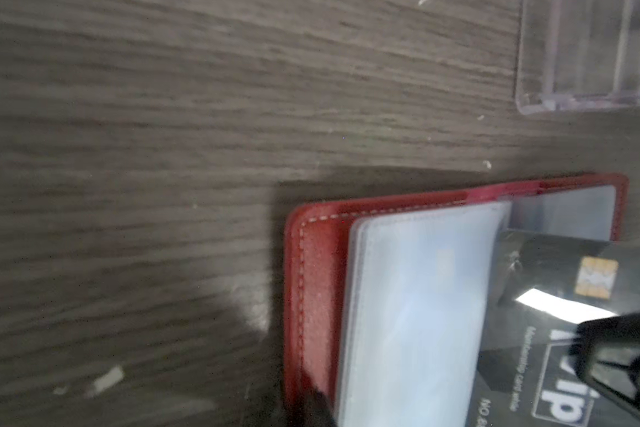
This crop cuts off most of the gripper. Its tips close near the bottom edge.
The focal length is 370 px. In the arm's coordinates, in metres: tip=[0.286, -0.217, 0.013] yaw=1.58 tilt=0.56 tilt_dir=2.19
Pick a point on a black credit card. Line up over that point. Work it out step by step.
Black credit card: at (550, 393)
Where the gripper would land: (275, 410)
Gap right in the image ~ 0.082 m
Gap up in the image ~ -0.006 m (measured parallel to the ground, though from here the point appears above the landing spot)
Image right, in the arm's axes = (cos(yaw), sin(yaw)) = (cos(1.58), sin(1.58)) = (-0.009, 1.000)
Image up, in the arm's axes = (-sin(yaw), cos(yaw)) = (-1.000, -0.009)
Move = gap right * image right + gap up * image up = 0.082 * (-0.009, 1.000) + (-0.006) * (-1.000, -0.009) = (0.005, 0.082) m
New position = tip + move = (0.286, -0.217) + (0.005, 0.082) = (0.291, -0.135) m
Distance to move = sqrt(0.005**2 + 0.082**2) = 0.082 m
Already lined up (within 0.02 m)? 0.082 >= 0.02, so no
